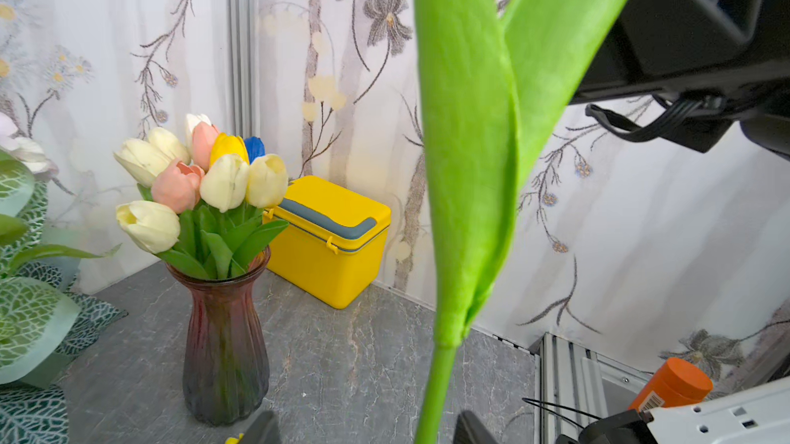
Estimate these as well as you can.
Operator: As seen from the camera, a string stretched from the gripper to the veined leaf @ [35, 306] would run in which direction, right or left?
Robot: Left.
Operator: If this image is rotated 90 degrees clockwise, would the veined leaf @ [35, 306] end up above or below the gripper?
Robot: Above.
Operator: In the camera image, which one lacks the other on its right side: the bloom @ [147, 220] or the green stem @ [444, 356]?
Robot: The green stem.
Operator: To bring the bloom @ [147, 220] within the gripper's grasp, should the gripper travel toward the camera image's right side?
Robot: No.
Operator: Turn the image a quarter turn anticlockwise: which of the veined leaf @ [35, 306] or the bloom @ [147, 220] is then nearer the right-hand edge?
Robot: The veined leaf.
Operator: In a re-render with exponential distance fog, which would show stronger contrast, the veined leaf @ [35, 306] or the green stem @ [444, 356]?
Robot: The green stem.
